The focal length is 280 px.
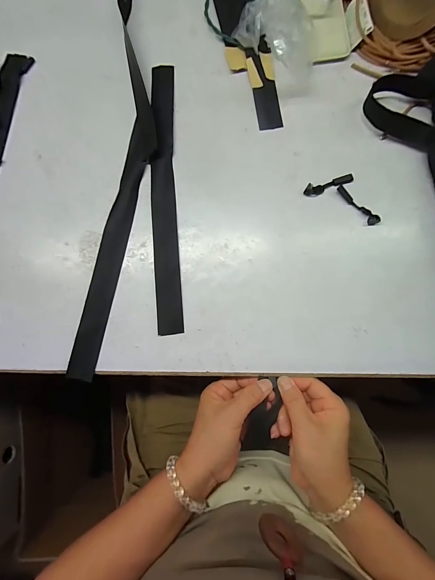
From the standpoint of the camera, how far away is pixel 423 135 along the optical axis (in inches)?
13.00

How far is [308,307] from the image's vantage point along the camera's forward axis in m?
0.33

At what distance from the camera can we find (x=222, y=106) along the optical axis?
36.2cm

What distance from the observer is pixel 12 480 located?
0.63 metres

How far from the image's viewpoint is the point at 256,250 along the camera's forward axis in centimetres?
33.7

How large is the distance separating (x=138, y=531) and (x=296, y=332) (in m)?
0.25

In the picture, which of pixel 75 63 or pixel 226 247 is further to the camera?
pixel 75 63

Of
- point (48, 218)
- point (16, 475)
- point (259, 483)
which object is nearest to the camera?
point (259, 483)

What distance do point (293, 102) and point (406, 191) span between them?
180 mm

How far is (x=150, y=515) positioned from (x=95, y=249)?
293mm

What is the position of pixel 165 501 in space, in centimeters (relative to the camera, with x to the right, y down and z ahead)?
(-5.2, 20.9, 27.5)

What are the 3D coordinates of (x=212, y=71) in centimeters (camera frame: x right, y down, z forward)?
(-0.7, -29.1, 36.9)

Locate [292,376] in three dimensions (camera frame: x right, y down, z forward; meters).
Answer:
(0.086, 0.099, 0.319)

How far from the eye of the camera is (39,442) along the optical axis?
0.70 metres

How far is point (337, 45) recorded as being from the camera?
0.36m

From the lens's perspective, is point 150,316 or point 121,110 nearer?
point 150,316

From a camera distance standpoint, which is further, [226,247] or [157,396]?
[157,396]

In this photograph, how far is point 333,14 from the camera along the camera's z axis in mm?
358

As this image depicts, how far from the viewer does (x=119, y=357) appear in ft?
1.07

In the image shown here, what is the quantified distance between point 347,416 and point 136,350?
0.24 m

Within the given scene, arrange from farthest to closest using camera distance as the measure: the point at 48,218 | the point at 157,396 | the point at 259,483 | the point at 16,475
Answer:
the point at 16,475, the point at 157,396, the point at 48,218, the point at 259,483

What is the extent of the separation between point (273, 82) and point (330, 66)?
0.08 m

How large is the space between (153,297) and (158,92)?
27.4 cm
